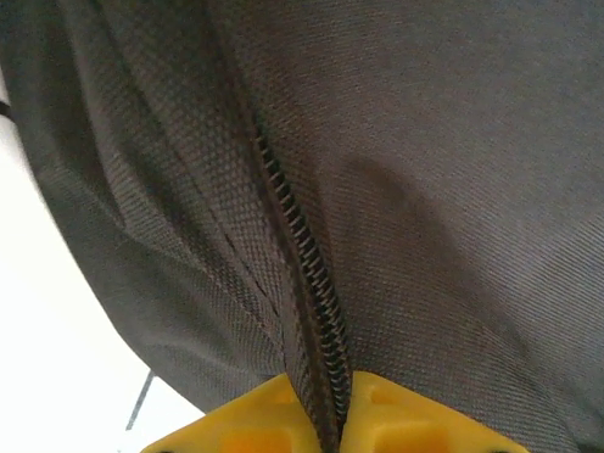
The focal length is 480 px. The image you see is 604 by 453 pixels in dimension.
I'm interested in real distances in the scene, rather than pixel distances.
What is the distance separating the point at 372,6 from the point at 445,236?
6.9 centimetres

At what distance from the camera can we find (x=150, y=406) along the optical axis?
16.7cm

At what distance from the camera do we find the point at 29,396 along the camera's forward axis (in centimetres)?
14.7

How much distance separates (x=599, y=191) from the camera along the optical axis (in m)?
0.149

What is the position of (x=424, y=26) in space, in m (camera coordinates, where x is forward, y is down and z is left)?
(0.139, -0.059, -0.036)

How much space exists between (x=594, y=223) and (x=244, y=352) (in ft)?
0.379

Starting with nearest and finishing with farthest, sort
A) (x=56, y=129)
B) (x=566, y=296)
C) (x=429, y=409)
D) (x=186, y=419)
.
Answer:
(x=429, y=409)
(x=56, y=129)
(x=566, y=296)
(x=186, y=419)

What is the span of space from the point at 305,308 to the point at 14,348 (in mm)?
109

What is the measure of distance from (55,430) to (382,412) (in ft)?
0.406

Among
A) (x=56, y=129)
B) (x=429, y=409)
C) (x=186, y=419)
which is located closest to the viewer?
(x=429, y=409)

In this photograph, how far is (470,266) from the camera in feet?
0.463

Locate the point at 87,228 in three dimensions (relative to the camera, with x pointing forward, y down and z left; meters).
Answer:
(0.131, 0.000, 0.058)

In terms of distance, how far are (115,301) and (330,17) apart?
9.9cm

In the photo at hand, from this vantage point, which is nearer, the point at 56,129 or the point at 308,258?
the point at 308,258

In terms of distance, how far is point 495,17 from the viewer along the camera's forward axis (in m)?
0.141

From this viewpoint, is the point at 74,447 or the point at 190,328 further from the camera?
the point at 74,447

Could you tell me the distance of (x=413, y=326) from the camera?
0.125 meters

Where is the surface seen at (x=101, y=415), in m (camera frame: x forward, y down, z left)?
(0.159, 0.062, 0.065)

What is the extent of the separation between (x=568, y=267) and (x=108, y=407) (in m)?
0.156

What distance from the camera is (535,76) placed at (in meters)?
0.145

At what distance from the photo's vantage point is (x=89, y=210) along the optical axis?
0.129 meters

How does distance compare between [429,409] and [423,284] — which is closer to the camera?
[429,409]

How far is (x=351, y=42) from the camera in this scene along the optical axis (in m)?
0.135
